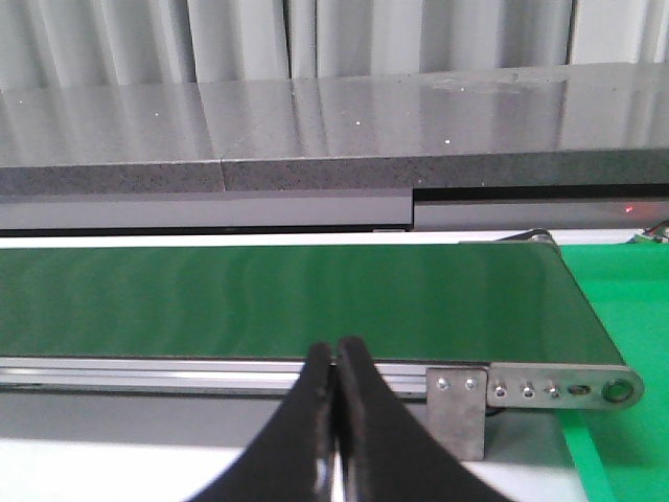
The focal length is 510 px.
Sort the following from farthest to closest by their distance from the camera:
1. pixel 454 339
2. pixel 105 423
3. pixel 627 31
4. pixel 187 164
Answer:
pixel 627 31, pixel 187 164, pixel 105 423, pixel 454 339

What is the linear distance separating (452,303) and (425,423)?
8.0cm

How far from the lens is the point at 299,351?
317 millimetres

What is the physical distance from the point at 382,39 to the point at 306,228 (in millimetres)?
711

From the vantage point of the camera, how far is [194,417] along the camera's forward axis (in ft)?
1.23

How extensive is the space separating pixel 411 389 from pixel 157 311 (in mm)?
190

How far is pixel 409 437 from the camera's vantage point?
7.5cm

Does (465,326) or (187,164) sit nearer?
(465,326)

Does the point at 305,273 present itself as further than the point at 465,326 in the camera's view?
Yes

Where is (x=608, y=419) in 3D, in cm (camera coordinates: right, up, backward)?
(17.6, -11.7, -33.5)

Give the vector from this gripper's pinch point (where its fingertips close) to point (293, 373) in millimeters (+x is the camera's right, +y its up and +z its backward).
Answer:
(-28, -50, -196)

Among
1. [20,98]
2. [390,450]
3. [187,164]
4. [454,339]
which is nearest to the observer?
[390,450]

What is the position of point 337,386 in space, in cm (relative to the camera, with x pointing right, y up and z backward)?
(0.0, -2.6, -9.2)

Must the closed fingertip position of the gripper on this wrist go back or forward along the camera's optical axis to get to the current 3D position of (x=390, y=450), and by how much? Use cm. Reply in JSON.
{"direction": "back", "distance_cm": 4.5}

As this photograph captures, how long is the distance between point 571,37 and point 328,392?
4.049 ft

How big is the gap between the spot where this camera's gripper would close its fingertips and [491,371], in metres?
0.20

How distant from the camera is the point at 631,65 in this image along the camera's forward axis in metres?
1.05

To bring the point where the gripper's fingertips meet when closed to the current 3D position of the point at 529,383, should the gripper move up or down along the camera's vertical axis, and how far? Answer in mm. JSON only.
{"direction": "down", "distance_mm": 48}

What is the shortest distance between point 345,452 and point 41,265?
444 millimetres

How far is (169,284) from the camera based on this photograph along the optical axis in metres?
0.40

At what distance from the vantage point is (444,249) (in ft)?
1.39

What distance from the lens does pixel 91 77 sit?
4.457 feet

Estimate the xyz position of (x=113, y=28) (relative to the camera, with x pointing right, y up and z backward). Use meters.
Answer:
(-0.541, 0.508, -1.241)

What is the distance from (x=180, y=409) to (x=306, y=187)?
11.91 inches

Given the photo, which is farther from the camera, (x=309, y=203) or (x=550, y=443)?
(x=309, y=203)

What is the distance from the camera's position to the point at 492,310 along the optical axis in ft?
1.12

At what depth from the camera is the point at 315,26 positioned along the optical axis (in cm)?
120.9
